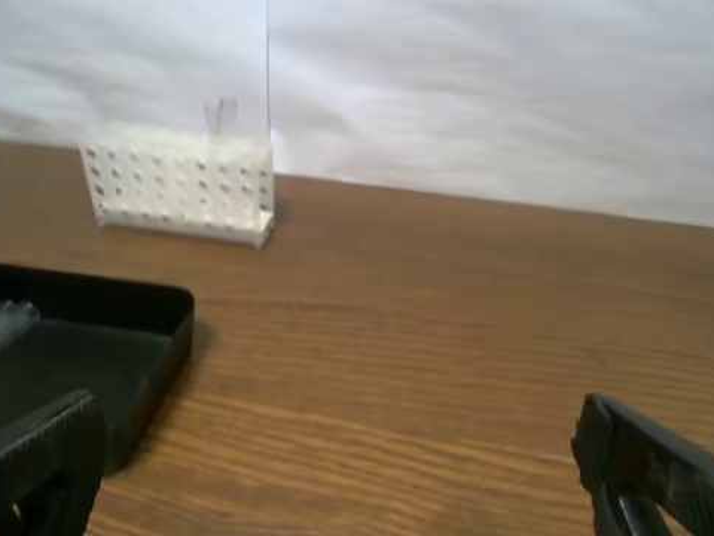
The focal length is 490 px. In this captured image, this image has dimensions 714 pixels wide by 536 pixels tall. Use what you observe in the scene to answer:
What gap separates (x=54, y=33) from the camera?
0.60 metres

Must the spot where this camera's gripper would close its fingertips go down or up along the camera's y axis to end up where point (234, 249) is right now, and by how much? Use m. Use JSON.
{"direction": "up", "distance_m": 0.050}

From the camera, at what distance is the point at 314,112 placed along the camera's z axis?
60.5cm

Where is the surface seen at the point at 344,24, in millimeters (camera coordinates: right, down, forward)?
(-15, -273, 548)

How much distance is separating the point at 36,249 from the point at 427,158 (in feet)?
1.46

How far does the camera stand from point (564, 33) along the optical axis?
0.53m

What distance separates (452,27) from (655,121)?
0.25 m

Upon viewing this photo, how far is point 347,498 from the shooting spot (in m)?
0.27

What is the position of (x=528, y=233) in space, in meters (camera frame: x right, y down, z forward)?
(0.195, -0.040, 0.563)

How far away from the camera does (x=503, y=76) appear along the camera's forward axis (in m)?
0.56

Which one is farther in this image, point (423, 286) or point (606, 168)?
point (606, 168)

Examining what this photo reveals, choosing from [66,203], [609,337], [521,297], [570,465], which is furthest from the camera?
[66,203]

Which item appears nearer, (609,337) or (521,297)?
(609,337)

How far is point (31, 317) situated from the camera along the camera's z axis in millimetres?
359

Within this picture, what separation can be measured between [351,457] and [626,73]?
503 millimetres

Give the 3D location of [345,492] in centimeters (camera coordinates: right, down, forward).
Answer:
(-0.6, 12.6, 27.2)

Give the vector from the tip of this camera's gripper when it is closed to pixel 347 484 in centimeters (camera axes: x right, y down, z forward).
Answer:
(-0.2, 9.2, 17.7)

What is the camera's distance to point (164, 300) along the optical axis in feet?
1.13

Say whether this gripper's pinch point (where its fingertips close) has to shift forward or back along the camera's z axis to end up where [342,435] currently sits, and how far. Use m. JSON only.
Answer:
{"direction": "forward", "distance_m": 0.206}

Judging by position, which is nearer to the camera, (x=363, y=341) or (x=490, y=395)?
(x=490, y=395)

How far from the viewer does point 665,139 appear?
1.861ft

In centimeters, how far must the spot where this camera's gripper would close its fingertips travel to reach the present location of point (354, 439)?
21.7

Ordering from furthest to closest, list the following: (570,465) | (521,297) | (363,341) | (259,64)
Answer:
(259,64), (521,297), (363,341), (570,465)

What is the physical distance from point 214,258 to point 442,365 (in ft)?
0.79

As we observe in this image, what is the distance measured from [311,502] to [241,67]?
1.662 feet

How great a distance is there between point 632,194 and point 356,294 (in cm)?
39.5

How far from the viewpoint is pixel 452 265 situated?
490mm
